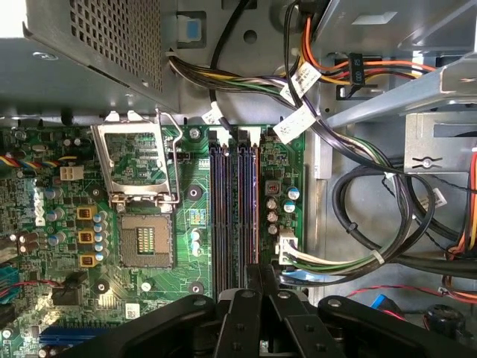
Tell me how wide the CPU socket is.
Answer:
about 1.6 inches
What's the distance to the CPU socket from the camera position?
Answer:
about 8.8 inches
